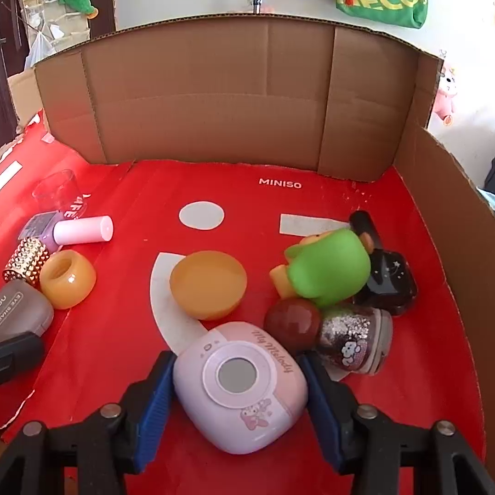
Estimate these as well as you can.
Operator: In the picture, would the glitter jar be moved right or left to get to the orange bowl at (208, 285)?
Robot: left
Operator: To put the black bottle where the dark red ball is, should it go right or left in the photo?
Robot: left
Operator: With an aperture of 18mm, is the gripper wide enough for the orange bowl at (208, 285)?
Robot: no
